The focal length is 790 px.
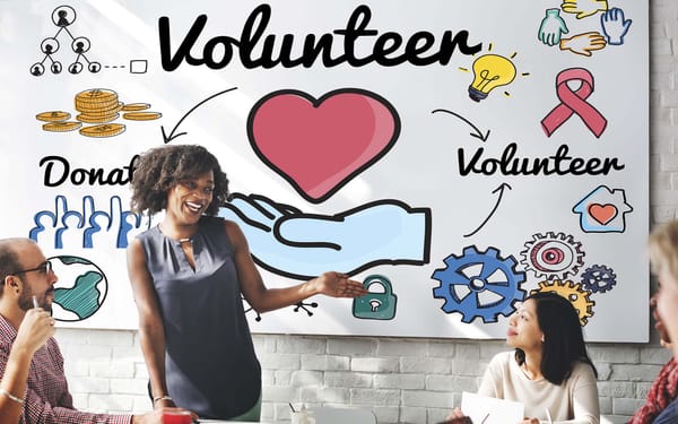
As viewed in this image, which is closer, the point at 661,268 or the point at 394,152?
the point at 661,268

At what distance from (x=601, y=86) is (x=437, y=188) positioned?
800 millimetres

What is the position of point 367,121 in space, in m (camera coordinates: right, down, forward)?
(0.13, -0.39, 3.43)

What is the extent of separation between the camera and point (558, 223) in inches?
129

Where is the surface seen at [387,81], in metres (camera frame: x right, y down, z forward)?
(0.21, -0.57, 3.43)

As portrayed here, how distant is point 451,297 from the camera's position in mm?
3330

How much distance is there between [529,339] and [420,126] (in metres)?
1.00

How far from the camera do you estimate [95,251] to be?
3557mm

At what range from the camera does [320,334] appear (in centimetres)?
340

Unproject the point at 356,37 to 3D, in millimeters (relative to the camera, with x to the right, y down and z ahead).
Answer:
(77, -765, 3467)

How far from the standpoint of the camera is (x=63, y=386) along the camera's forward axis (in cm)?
327

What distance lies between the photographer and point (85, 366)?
3576mm

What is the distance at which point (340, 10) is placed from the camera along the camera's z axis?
11.4 ft

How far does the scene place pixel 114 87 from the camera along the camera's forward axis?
3.60 meters

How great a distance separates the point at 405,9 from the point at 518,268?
122 cm

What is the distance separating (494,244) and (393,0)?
3.76 ft

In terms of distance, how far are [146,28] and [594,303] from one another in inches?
90.3

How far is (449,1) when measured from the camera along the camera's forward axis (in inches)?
134

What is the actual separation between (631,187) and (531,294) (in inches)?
23.7

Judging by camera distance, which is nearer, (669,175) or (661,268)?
(661,268)
